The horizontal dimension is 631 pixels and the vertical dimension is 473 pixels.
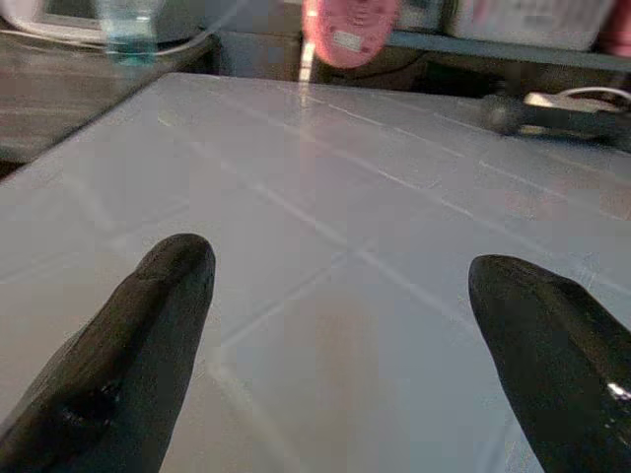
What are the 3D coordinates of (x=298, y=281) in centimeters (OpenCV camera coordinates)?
(-1.1, 2.4, 21.0)

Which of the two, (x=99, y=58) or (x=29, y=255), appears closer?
(x=29, y=255)

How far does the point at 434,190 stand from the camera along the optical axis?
324mm

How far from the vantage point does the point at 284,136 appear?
1.305ft

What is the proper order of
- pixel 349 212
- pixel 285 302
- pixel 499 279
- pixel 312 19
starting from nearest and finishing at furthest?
pixel 499 279, pixel 285 302, pixel 349 212, pixel 312 19

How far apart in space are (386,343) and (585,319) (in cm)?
11.8

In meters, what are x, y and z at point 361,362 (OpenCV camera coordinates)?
(0.018, 0.053, 0.170)

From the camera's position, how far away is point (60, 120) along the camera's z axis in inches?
14.83

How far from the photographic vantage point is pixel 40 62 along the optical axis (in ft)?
1.803

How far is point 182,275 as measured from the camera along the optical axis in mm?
80

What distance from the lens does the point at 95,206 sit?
0.255 metres

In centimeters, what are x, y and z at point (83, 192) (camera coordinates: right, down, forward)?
(-15.8, -2.9, 26.8)

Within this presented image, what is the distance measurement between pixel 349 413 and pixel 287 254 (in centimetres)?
10.2

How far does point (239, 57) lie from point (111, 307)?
0.907 meters

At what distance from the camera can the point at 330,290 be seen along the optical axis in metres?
0.207

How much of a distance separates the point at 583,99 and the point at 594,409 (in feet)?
2.185

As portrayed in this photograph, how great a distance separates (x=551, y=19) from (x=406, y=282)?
0.564 m

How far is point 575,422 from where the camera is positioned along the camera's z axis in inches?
2.54

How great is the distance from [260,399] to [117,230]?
0.471 feet

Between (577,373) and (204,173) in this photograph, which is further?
(204,173)

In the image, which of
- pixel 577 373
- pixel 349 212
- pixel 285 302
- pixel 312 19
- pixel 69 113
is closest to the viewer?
pixel 577 373

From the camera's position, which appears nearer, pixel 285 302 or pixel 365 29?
pixel 285 302

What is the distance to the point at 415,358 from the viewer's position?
6.86 inches
